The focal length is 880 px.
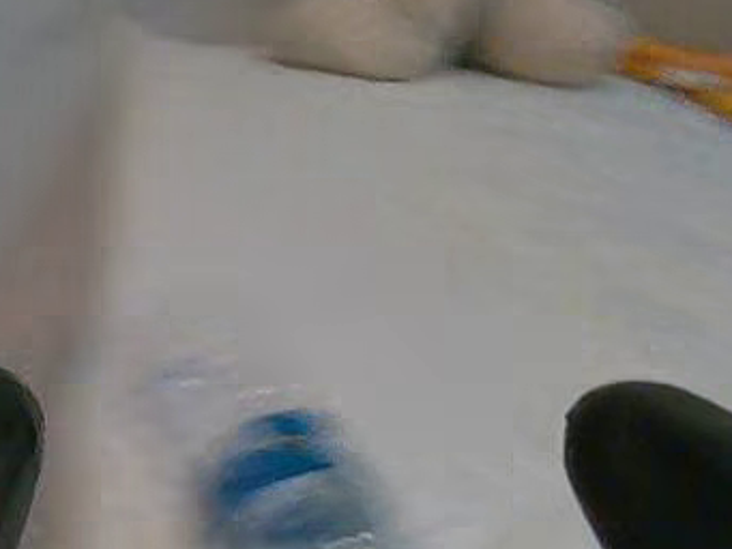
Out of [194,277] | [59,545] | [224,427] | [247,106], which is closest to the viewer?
[59,545]

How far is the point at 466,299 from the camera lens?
58.5 cm

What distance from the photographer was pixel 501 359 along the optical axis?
52.0cm

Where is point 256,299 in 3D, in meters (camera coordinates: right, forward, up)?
(-0.067, 0.532, -0.016)

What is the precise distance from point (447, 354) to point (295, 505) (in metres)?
0.220

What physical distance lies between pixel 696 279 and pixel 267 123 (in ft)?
1.343

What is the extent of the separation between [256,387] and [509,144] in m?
0.547

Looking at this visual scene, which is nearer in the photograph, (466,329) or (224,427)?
(224,427)

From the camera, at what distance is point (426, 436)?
0.431 meters

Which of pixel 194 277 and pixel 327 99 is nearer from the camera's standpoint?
pixel 194 277

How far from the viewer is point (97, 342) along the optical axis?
442 millimetres

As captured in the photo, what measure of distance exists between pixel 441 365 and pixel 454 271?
0.136 m

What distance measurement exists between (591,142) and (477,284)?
1.341 ft

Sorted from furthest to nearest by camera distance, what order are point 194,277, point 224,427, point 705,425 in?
1. point 194,277
2. point 224,427
3. point 705,425

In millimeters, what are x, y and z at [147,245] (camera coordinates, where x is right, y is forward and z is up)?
(-145, 574, 19)

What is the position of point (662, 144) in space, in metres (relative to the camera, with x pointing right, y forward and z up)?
(0.311, 0.999, 0.135)

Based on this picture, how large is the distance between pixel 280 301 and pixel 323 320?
32mm

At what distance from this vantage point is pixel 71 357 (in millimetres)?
387

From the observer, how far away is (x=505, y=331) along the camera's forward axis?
0.553 meters

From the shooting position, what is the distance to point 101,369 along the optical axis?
16.55 inches

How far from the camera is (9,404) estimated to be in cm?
9.0

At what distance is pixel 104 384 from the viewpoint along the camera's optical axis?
41.0 cm

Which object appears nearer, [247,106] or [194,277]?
[194,277]
